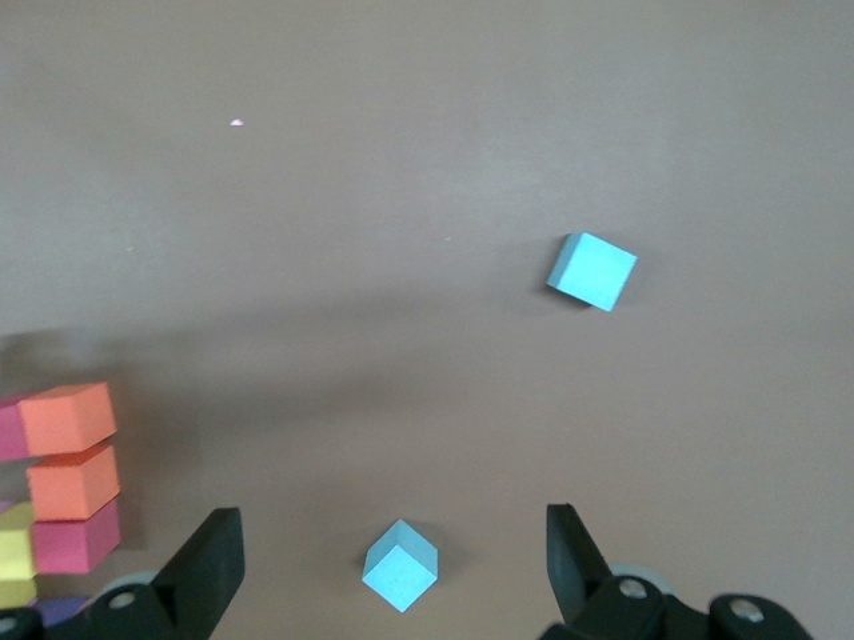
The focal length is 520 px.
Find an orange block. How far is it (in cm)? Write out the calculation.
Position in the image: (72, 486)
Edges: (68, 454), (82, 519)
Size in pixels = sqrt((82 - 68)**2 + (519 - 454)**2) = 66 px
Actual size ~ 7.3 cm
Depth = focal length * actual size / size in pixels = 520 * 7.3 / 66 = 57.5 cm
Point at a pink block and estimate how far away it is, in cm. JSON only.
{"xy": [70, 546], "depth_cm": 57.0}
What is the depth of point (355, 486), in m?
0.614
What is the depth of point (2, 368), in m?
0.605
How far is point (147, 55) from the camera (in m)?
0.543
